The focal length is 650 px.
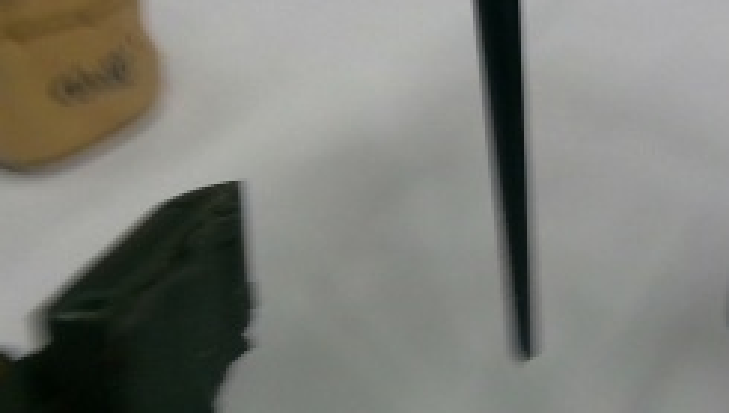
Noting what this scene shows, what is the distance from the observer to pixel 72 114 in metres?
0.257

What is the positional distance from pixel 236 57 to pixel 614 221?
0.658 feet

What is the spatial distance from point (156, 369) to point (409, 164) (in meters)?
0.216

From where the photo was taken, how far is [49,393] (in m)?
0.069

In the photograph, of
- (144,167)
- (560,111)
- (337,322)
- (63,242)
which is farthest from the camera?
(560,111)

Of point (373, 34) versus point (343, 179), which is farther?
point (373, 34)

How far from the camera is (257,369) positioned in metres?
0.207

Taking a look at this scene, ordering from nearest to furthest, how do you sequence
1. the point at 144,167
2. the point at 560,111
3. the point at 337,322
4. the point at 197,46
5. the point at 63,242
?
the point at 337,322 < the point at 63,242 < the point at 144,167 < the point at 560,111 < the point at 197,46

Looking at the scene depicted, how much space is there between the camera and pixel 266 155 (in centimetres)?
28.0

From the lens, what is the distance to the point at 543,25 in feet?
1.237

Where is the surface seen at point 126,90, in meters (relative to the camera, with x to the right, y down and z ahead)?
(-0.095, -0.047, 0.272)

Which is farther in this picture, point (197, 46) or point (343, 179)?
point (197, 46)

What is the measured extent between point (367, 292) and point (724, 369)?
0.127 meters

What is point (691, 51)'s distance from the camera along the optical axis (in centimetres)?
36.5

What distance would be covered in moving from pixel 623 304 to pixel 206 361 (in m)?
0.187

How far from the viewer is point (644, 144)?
299 millimetres

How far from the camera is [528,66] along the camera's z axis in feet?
1.128

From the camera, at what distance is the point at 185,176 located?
269 mm

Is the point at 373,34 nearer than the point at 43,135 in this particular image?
No

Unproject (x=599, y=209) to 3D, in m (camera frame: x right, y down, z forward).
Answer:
(0.100, 0.001, 0.266)

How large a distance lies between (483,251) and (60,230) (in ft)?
0.509

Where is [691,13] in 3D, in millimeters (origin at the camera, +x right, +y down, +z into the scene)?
(216, -128, 403)

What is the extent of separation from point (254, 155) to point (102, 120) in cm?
6.0
